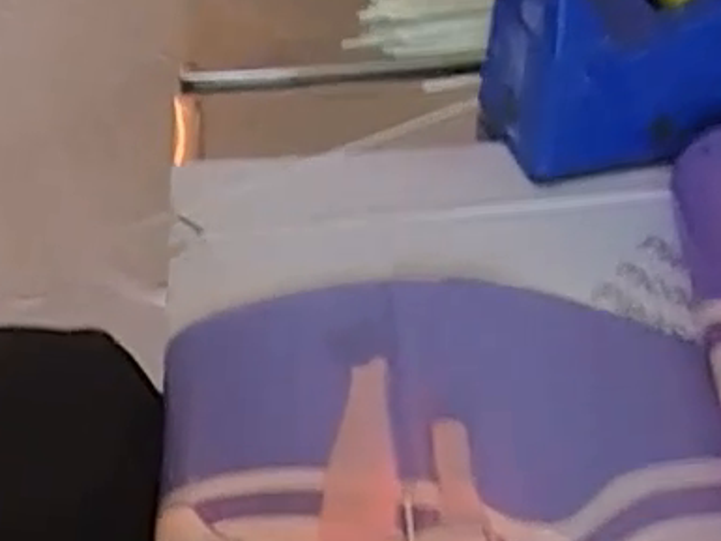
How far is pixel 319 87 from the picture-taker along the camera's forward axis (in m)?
0.584

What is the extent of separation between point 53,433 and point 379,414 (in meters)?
0.118

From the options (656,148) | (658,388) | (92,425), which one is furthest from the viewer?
(656,148)

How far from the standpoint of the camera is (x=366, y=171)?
1.752 feet

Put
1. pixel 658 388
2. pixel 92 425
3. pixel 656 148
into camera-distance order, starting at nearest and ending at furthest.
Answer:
pixel 92 425 < pixel 658 388 < pixel 656 148

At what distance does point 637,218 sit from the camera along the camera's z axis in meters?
0.509

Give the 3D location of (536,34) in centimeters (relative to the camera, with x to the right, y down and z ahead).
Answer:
(7.4, -10.1, 49.0)

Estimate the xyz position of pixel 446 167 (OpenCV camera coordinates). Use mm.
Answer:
(39, -48, 535)

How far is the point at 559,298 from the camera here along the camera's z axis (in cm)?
48.2

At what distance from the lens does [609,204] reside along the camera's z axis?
52.0 centimetres

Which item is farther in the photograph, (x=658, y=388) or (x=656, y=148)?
(x=656, y=148)

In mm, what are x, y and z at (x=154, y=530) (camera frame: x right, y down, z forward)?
(-72, 90, 402)

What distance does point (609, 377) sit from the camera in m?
0.475

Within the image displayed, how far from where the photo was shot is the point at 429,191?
52.5 cm

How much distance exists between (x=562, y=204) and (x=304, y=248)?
0.115 meters

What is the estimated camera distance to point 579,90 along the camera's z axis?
500 mm

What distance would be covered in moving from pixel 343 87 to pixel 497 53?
0.321 feet

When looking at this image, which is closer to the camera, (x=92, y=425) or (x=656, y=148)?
(x=92, y=425)

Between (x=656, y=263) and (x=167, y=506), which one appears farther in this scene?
(x=656, y=263)

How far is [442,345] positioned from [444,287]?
2.4cm

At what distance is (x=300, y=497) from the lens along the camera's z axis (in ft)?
1.339

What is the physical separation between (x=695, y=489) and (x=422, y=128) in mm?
215

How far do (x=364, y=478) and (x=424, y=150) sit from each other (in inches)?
7.42
